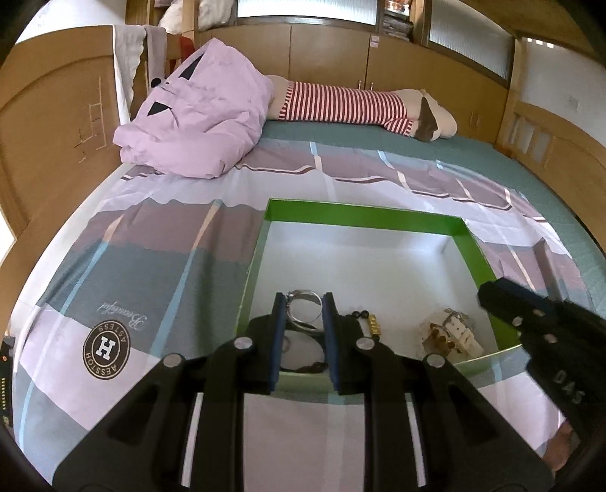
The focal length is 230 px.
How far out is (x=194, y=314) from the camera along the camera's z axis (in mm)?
233

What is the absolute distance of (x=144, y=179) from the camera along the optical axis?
0.466m

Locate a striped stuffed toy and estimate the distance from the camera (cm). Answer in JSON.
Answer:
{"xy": [349, 102], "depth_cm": 81.8}

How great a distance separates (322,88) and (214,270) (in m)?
0.880

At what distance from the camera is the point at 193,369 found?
0.066 metres

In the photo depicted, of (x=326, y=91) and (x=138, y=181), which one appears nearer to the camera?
(x=138, y=181)

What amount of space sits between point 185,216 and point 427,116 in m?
0.959

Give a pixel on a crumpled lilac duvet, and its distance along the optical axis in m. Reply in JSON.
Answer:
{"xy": [201, 114], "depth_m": 0.460}

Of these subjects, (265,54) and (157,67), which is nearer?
(157,67)

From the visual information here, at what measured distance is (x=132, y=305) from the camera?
23.3 cm

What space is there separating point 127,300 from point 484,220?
0.682 meters

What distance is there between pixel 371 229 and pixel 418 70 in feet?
3.833

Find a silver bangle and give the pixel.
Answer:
(305,299)

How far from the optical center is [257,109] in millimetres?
592

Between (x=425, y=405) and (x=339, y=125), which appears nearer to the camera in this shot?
(x=425, y=405)

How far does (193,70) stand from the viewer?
1.617 feet

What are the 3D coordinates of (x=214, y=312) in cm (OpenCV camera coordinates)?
(-10.0, 8.2, 24.3)

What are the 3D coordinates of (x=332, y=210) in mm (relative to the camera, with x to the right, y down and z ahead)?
(37, -37, 288)

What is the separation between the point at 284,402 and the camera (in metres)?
0.176

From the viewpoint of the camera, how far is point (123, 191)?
0.432 metres
